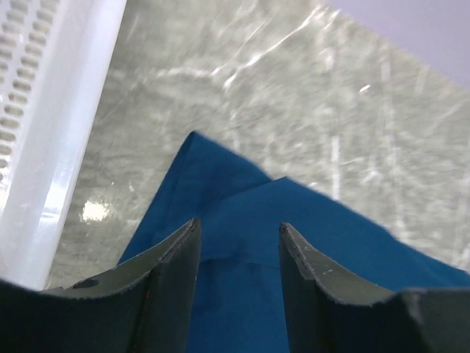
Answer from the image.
the blue cloth at 238,339 range from camera (centimetres):
27.4
the blue cloth at 238,339 lateral displacement (centimetres):
0.6 left
